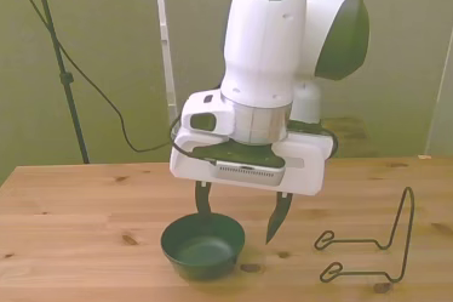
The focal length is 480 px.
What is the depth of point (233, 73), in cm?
53.0
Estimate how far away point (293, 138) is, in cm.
58.2
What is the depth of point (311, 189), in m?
0.61
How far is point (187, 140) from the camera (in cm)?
58.9
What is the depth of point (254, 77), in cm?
51.6
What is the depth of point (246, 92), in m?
0.53
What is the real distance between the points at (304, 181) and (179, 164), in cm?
16.1
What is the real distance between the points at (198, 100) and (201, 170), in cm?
9.0
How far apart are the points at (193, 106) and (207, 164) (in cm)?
7.8
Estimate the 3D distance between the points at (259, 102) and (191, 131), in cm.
9.5
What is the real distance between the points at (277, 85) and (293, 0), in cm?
8.8
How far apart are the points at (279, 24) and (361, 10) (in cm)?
14.0
